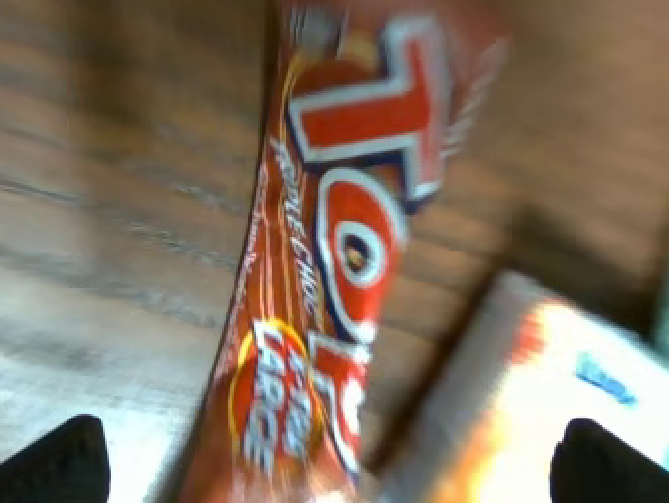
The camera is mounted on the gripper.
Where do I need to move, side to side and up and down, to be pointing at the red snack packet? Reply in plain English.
Pointing the fingers straight at the red snack packet calls for a shift of 1.2 centimetres right and 5.1 centimetres up.
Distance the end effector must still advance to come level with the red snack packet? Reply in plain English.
Along the gripper's pointing direction, the red snack packet lies ahead of the fingertips by 5.1 centimetres.
